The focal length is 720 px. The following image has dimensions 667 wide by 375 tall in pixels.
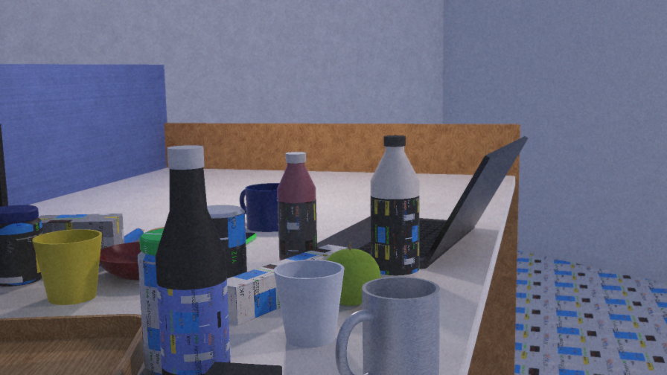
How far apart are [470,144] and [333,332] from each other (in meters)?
1.292

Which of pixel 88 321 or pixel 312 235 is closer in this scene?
pixel 88 321

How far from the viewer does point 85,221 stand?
110.8 cm

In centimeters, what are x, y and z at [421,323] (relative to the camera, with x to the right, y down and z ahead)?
(7.6, 11.6, 62.0)

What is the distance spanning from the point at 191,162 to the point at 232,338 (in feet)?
0.913

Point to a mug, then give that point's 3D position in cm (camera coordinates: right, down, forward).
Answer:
[260,207], at (-13.3, 3.6, 133.1)

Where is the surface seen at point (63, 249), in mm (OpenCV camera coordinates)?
(-340, 78, 911)

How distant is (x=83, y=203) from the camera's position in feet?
5.465

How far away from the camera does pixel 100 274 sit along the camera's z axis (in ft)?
3.526

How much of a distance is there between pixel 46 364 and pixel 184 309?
0.225m

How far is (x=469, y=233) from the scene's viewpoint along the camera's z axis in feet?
4.259

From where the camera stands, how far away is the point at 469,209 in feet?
3.695

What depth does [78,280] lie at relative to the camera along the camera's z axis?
3.052 feet

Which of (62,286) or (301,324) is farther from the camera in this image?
(62,286)

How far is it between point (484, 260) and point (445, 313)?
10.17 inches

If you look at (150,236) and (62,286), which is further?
(62,286)

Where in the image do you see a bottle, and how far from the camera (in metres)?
[395,212], 0.973 metres

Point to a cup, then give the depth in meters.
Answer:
[310,300], 0.759 meters

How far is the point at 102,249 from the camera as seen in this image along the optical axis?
1.078m

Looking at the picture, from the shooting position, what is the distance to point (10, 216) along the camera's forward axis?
1.003m
